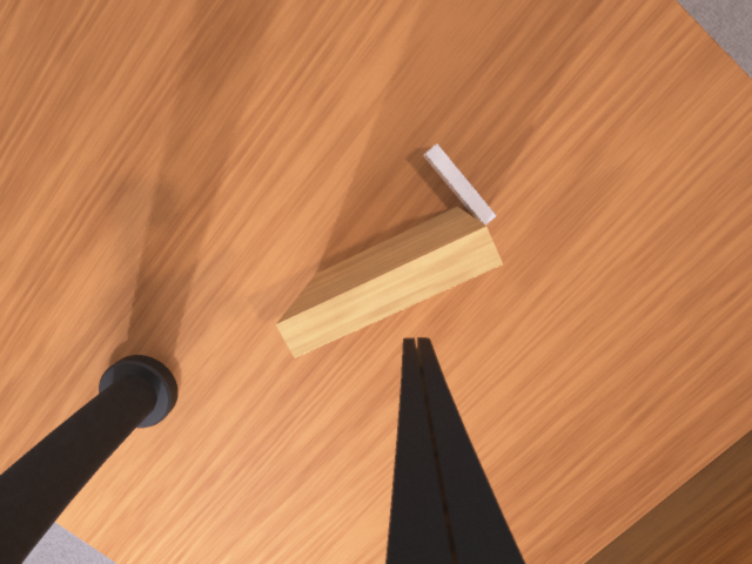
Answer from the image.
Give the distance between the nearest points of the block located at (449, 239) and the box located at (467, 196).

0.6 centimeters.

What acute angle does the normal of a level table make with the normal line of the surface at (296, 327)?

0°.

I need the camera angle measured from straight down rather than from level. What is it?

14°.

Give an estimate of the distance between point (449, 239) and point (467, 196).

10.7 centimeters.

